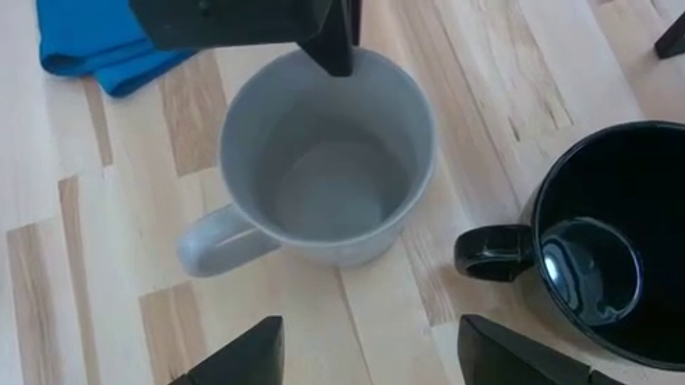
### Distance of the handle from the lens, in cm?
21.2 cm.

### I need the approach-axis distance from the fingertips to the black mug. Report lengths in cm.
15.3 cm.

### Does the extended centerline of the gripper come within 3 cm of the handle?
No.

